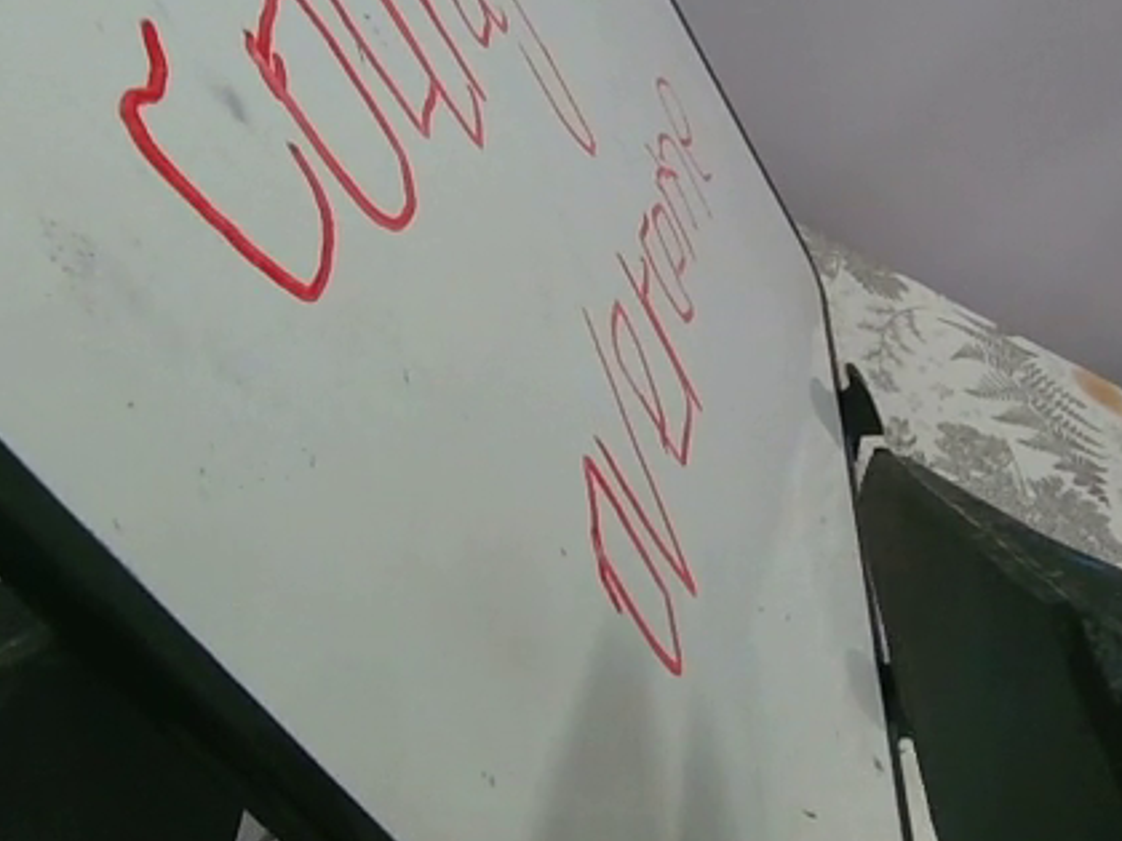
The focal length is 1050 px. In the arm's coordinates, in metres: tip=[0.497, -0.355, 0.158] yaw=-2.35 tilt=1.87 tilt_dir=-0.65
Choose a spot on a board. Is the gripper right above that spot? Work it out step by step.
Board: pixel (281, 228)
Where the gripper would land: (535, 567)
Gap right in the image ≈ -0.050 m
Gap up in the image ≈ 0.007 m
Image right, in the arm's axes = (cos(yaw), sin(yaw)) = (cos(-2.35), sin(-2.35)) = (-0.703, -0.711)
Image up, in the arm's axes = (-sin(yaw), cos(yaw)) = (0.711, -0.703)
Move = gap right × image right + gap up × image up = -0.050 × (-0.703, -0.711) + 0.007 × (0.711, -0.703) = (0.040, 0.031) m
Goal = tip + move = (0.497, -0.355) + (0.040, 0.031) = (0.537, -0.324) m
Length of the move = √(0.040² + 0.031²) = 0.051 m
Lined up (within 0.02 m)? 0.051 ≥ 0.02, so no
